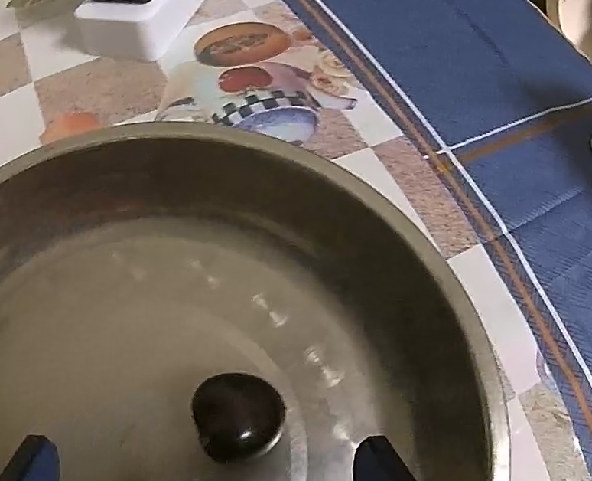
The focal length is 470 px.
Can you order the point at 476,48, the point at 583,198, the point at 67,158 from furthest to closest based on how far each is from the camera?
the point at 476,48
the point at 583,198
the point at 67,158

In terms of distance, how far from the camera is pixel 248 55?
9.31 inches

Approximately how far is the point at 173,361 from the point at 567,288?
0.573ft

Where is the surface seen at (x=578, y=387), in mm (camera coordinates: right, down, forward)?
(124, 55, 168)

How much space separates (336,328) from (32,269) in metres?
0.120

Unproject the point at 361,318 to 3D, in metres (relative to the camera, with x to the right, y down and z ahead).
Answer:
(0.024, 0.027, 0.166)

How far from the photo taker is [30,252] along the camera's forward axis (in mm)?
164

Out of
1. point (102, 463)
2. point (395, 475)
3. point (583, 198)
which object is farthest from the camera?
point (583, 198)

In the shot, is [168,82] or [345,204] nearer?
[345,204]

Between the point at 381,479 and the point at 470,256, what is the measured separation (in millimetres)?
123

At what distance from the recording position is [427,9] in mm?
278

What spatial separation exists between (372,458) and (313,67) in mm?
196

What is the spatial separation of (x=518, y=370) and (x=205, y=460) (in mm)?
126

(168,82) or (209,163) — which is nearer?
(209,163)

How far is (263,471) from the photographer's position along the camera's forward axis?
0.467ft

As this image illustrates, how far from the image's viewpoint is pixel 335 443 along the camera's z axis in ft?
0.489

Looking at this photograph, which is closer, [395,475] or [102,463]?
[395,475]

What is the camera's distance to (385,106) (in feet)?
0.745

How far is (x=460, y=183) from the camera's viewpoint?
0.208 metres

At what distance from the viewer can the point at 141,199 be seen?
0.174m

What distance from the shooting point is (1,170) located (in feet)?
0.502

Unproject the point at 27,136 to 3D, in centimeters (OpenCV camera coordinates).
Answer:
(-12.8, -5.6, 20.0)
